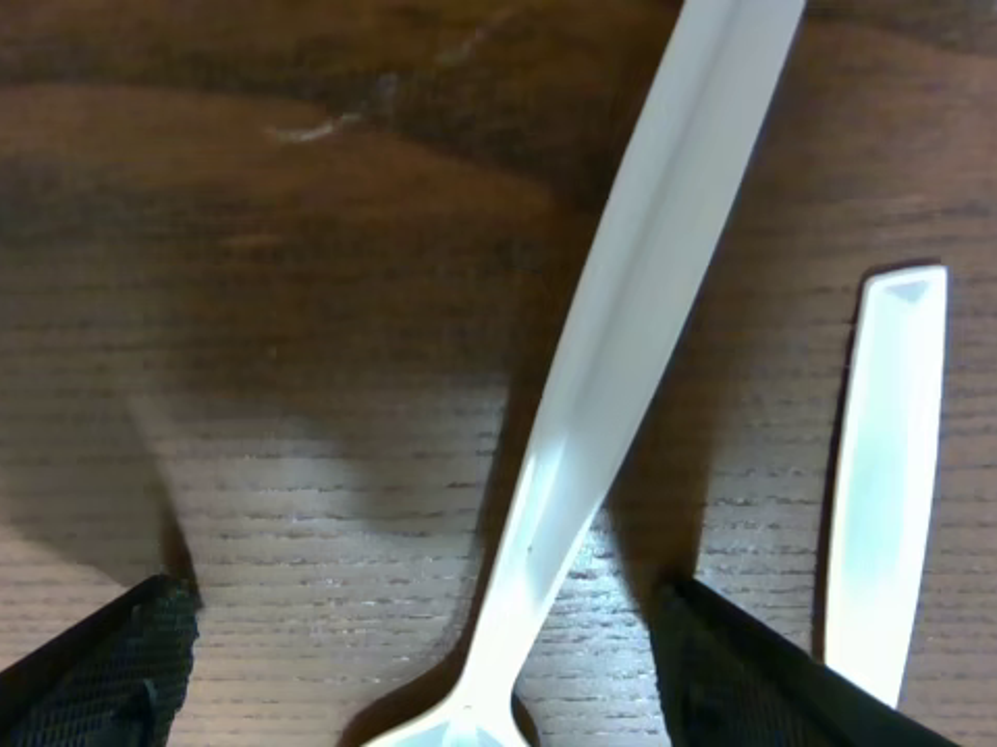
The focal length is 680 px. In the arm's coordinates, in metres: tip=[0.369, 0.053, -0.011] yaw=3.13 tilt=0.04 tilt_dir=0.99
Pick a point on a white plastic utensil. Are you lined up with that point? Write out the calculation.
White plastic utensil: pixel (892, 411)
Where the gripper would land: (407, 602)
Offset right in the image ≈ 0.057 m
Offset up in the image ≈ 0.035 m
Image right, in the arm's axes = (cos(yaw), sin(yaw)) = (cos(3.13), sin(3.13)) = (-1.000, 0.012)
Image up, in the arm's axes = (-sin(yaw), cos(yaw)) = (-0.012, -1.000)
Move = offset right × image right + offset up × image up = 0.057 × (-1.000, 0.012) + 0.035 × (-0.012, -1.000) = (-0.057, -0.034) m
New position = tip + move = (0.369, 0.053) + (-0.057, -0.034) = (0.312, 0.019) m
Length of the move = √((-0.057)² + (-0.034)²) = 0.066 m
Lined up (within 0.02 m)? 0.066 ≥ 0.02, so no
